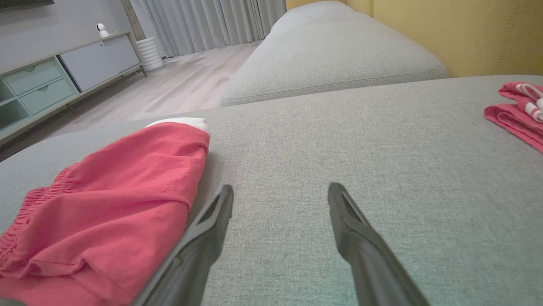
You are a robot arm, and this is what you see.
Distance of the garment at (103, 221) from the lens (cm)?
Answer:
16.7 cm
What's the front-to-back distance from the spot at pixel (12, 110) to the spot at pixel (147, 54), relative to the camera (cm)?
Answer:
138.2 cm
What depth does the camera see the spot at pixel (425, 124) at (cm)?
Answer:
24.1 cm
Quick one: depth of the spot at pixel (366, 179) (cm)?
Answer:
18.9 cm
